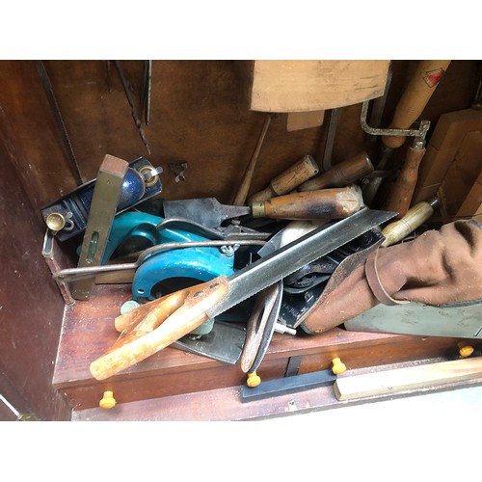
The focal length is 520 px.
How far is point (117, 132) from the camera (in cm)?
59.9
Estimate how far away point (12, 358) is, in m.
0.501
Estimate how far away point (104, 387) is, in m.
0.609
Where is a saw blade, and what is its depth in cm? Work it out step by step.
Pixel: (297, 255)
Edges: (206, 311), (389, 211)
Size in pixels = sqrt((389 - 206)^2 + (311 - 211)^2) = 209 px
Real size ≈ 23.5 cm
Distance from the camera = focal length * real size / size in pixels = 520 * 23.5 / 209 = 58.5 cm
